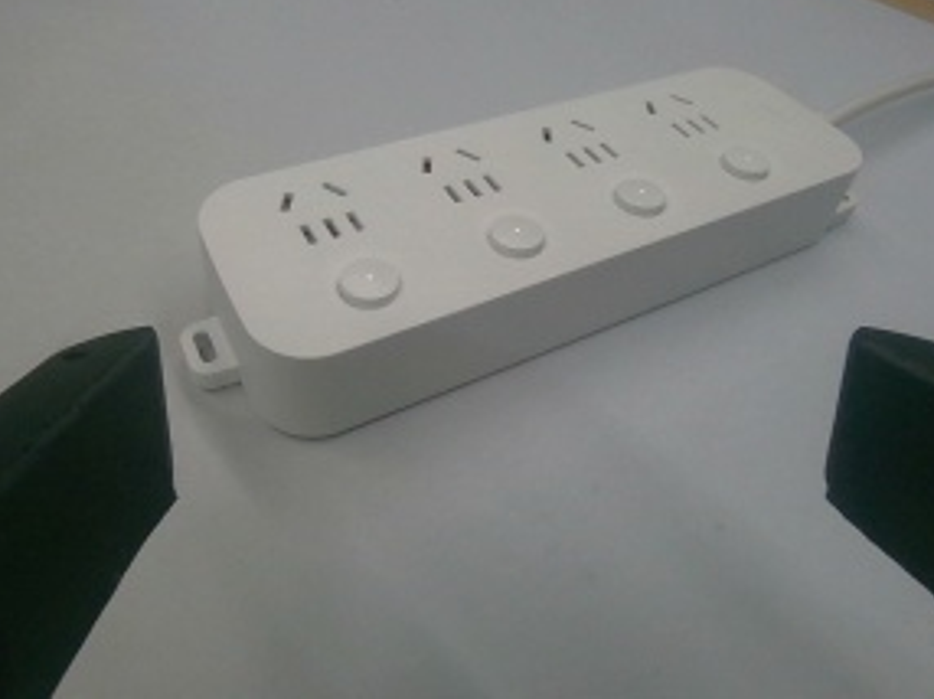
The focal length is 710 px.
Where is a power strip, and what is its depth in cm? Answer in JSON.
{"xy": [426, 256], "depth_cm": 17.6}
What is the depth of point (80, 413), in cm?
7.1
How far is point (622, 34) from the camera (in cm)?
33.4
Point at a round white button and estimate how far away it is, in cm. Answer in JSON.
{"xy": [367, 285], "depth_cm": 16.5}
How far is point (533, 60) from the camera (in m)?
0.31
